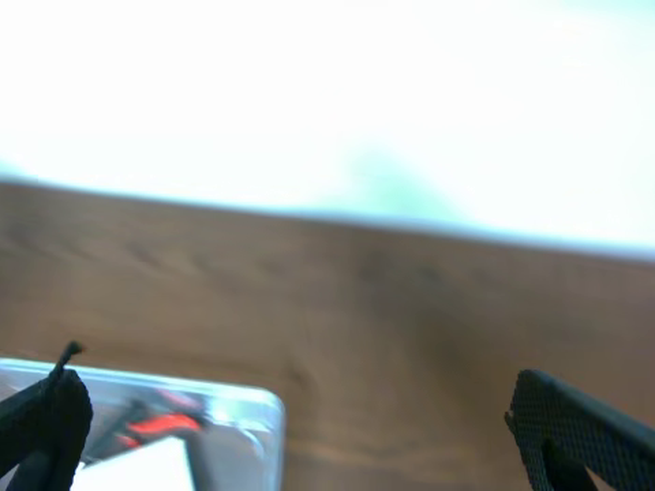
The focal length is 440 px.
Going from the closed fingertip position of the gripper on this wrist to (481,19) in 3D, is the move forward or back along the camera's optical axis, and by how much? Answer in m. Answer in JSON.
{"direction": "forward", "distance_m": 0.341}

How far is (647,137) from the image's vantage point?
1.747ft

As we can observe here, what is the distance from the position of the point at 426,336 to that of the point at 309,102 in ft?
1.075

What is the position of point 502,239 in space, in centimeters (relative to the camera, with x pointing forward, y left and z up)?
(68.2, -26.1, 0.9)

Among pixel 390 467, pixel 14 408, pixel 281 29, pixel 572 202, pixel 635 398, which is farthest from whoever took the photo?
pixel 572 202

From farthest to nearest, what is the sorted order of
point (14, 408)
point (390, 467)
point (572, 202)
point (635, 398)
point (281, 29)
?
point (572, 202) > point (635, 398) > point (390, 467) > point (281, 29) > point (14, 408)

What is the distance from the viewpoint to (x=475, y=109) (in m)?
0.520

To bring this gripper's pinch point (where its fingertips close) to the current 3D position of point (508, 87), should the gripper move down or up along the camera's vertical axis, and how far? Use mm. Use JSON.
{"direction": "up", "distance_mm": 206}

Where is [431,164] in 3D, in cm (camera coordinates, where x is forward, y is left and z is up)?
(59.1, -13.6, 10.7)

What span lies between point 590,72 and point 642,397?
38.6 centimetres

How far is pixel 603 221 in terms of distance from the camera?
0.654 m

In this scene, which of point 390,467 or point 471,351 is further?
point 471,351

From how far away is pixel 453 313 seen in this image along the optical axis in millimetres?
604

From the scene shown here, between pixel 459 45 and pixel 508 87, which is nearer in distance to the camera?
pixel 459 45

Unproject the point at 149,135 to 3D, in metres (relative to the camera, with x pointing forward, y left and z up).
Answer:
(0.588, 0.244, 0.150)

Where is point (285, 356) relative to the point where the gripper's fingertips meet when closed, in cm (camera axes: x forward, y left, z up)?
(45.5, 4.5, -10.4)

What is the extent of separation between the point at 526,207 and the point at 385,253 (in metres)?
0.207

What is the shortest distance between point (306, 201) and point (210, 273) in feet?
0.588

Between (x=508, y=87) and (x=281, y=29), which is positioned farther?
(x=508, y=87)

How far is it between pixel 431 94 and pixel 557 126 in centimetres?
15.4

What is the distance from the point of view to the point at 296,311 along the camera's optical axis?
23.12 inches

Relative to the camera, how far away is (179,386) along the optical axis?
516 millimetres

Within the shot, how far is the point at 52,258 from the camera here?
1.977 feet

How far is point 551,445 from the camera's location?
0.084 meters

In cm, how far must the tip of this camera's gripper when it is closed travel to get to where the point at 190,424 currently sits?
45.7

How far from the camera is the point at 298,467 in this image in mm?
478

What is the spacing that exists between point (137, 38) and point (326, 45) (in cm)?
21.0
